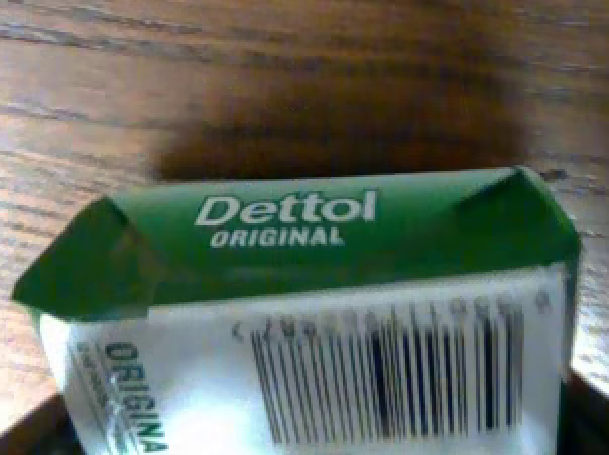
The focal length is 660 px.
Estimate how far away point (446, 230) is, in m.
0.068
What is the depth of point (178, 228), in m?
0.072
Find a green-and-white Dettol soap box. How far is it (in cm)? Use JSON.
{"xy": [331, 343], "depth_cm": 6.4}
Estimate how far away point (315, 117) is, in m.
0.086
